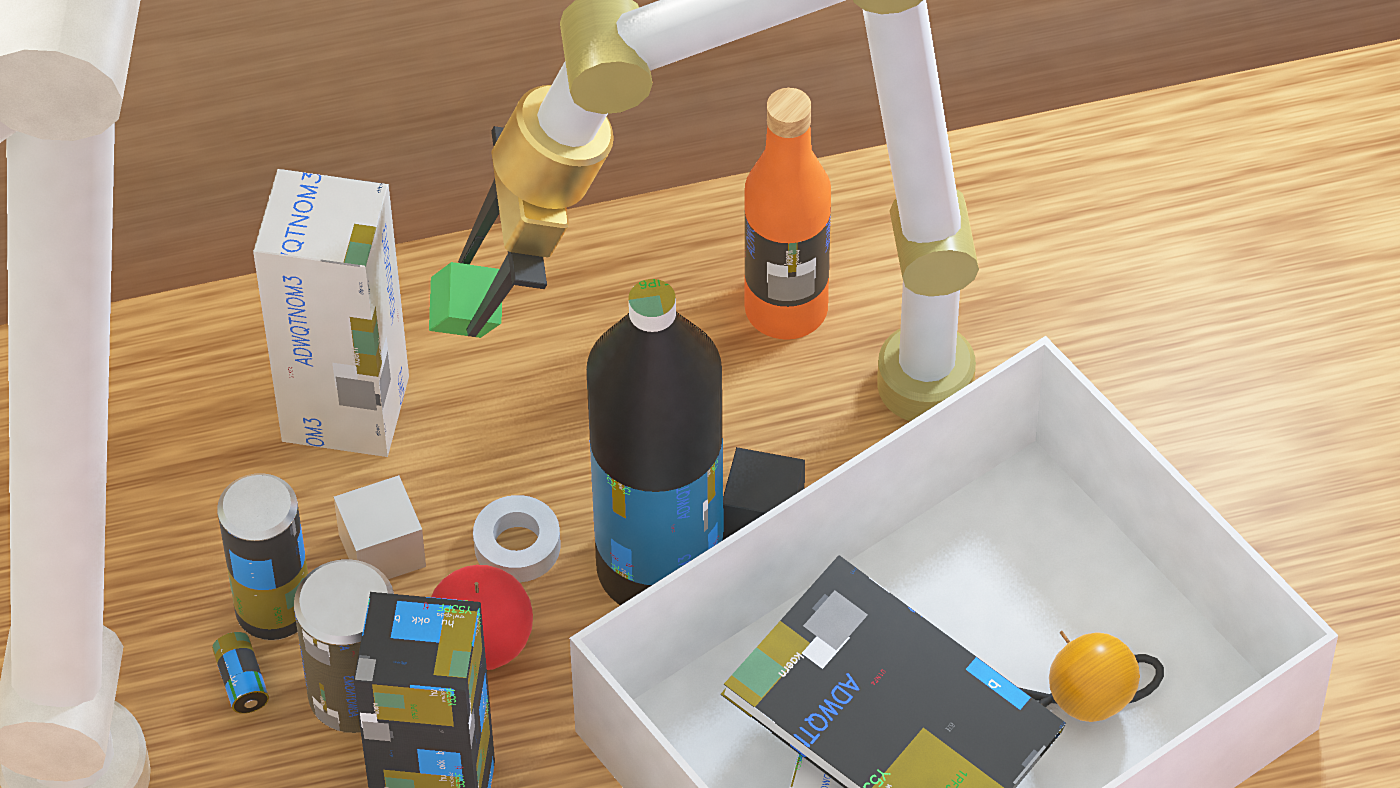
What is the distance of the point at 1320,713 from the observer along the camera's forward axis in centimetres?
300.2

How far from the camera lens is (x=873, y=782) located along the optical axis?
9.539 feet

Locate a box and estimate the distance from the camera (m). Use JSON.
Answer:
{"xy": [332, 311], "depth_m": 3.016}

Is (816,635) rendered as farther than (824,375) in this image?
No

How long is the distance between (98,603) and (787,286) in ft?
1.962

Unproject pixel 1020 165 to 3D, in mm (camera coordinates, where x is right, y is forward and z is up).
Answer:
(235, 3295, 168)

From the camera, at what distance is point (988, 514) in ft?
10.228

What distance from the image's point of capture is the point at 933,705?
2.943m

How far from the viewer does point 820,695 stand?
2934 millimetres

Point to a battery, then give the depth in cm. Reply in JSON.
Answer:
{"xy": [240, 672], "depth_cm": 302.3}

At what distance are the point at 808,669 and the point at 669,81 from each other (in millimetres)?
559

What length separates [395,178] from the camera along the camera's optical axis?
3.323 metres

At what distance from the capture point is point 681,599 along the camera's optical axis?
297.7 cm

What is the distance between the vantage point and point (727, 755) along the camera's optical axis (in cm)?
300.9

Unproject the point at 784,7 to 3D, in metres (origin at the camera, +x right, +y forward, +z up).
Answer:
(0.052, 2.790, 0.240)

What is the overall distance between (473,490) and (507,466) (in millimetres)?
31

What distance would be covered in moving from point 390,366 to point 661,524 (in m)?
0.253

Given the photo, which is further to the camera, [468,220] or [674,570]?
[468,220]

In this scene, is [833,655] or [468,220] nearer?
[833,655]
